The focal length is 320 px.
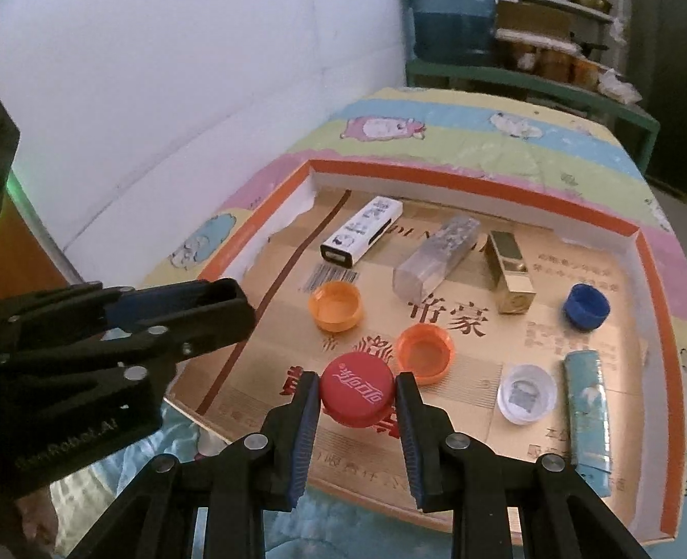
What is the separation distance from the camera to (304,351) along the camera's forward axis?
0.576 ft

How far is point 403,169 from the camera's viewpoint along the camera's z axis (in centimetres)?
24.6

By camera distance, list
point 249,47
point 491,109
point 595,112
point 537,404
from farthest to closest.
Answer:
point 595,112, point 491,109, point 249,47, point 537,404

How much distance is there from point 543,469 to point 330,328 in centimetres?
13.3

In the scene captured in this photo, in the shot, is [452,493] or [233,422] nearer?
[452,493]

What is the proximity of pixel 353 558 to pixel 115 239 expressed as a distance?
28.1 cm

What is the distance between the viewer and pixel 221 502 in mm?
53

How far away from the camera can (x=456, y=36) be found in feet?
2.266

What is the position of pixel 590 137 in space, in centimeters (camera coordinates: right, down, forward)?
(40.6, -24.8, 36.7)

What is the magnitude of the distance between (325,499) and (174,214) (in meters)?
0.273

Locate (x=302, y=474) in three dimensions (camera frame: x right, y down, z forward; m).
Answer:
(-0.012, 0.054, 0.076)

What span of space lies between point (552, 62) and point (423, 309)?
0.988 meters

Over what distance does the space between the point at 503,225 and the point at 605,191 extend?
0.185m

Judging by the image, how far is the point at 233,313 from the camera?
126 millimetres

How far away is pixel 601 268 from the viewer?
181mm

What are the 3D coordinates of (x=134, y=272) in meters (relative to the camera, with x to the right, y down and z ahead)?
(-0.190, -0.010, 0.242)

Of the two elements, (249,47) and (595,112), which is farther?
(595,112)

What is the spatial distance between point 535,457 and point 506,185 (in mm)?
191

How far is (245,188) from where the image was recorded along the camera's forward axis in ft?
1.094

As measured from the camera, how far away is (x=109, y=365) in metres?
0.075

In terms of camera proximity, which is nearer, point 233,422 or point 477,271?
point 233,422

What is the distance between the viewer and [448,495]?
61 millimetres

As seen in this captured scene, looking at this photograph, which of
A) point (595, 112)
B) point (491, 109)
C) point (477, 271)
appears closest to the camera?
point (477, 271)
